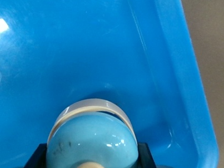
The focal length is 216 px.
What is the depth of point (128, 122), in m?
0.144
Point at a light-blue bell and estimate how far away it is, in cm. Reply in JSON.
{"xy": [92, 148], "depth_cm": 11.9}
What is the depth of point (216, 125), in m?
0.176
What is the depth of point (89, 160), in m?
0.118
